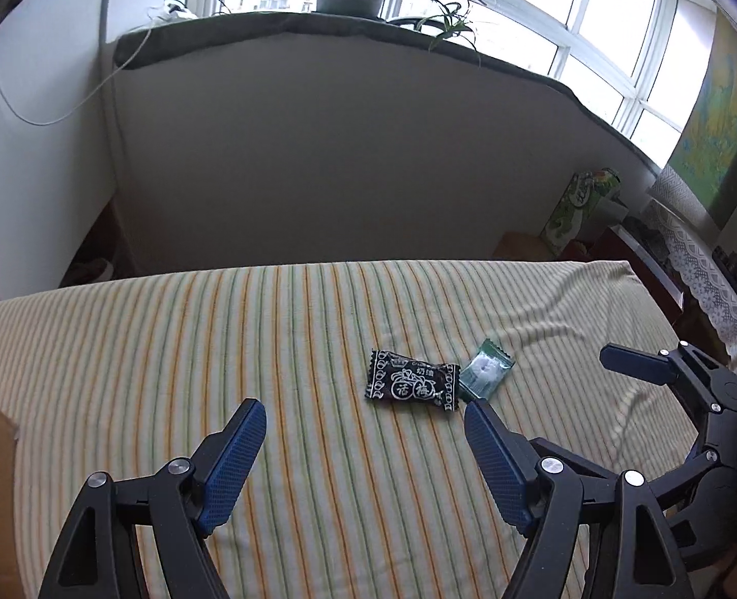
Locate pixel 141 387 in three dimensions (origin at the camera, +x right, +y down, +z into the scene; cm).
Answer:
(-11.6, 4.3, 12.5)

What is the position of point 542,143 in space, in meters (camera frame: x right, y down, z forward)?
(0.408, -0.375, 0.590)

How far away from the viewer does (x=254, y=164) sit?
0.513 m

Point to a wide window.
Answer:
(605, 47)

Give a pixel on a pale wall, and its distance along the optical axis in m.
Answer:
(320, 159), 0.537 m

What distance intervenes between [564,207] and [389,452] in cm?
87.7

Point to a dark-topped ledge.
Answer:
(350, 26)

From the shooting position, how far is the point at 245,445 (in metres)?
0.089

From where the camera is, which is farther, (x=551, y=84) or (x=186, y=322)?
(x=551, y=84)

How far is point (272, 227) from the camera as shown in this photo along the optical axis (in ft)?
2.054

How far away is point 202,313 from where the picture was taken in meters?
0.162

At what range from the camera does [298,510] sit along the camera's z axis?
0.353 feet

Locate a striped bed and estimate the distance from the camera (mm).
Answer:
(167, 347), 143 mm

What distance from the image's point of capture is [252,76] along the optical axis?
1.283ft

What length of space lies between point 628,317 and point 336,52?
55.4 centimetres

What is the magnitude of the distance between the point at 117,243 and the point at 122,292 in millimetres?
543

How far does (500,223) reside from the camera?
0.762 m

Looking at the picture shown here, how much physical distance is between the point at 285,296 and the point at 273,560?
142 mm

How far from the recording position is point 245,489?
0.108 meters

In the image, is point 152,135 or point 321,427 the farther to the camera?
point 152,135

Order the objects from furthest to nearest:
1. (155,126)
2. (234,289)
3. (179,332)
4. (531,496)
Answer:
(155,126) → (234,289) → (179,332) → (531,496)
